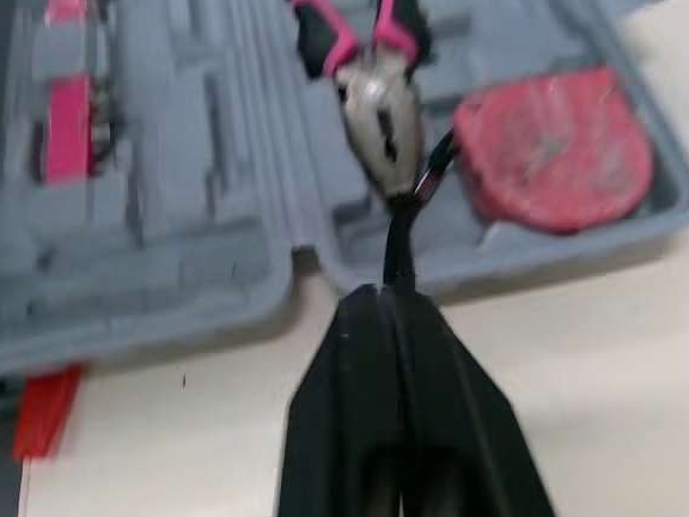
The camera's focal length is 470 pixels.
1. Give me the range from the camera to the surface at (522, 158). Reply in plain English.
It's about 153 mm away.
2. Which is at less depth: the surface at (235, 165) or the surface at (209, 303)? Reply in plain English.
Pretty sure it's the surface at (209, 303).
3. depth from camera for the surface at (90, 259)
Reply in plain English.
The depth is 152 mm.
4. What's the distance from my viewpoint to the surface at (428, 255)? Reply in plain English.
About 146 mm.
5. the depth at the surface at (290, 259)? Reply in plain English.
The camera is 141 mm from the surface at (290, 259).
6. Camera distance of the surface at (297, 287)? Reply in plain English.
I'd estimate 153 mm.
